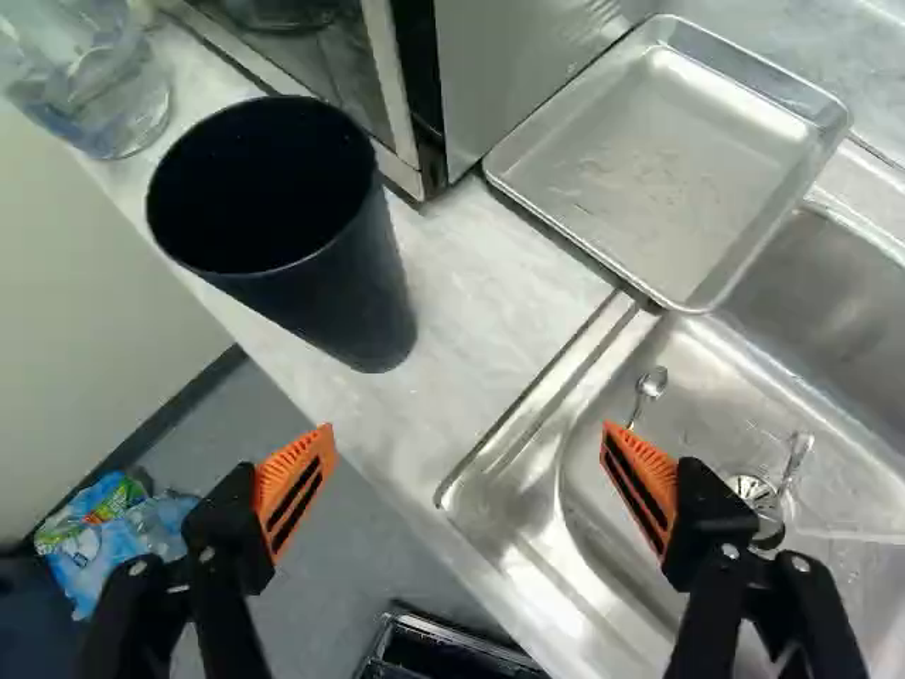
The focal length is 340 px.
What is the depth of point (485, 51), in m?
0.218
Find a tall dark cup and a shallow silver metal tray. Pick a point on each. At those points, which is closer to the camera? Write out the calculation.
Tall dark cup: pixel (345, 283), depth ≈ 14.1 cm
Shallow silver metal tray: pixel (658, 170), depth ≈ 31.9 cm
Depths: 14.1 < 31.9
Closer: tall dark cup
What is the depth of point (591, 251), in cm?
27.5
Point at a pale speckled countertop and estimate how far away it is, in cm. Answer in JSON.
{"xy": [481, 270], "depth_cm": 29.9}
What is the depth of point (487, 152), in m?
0.301
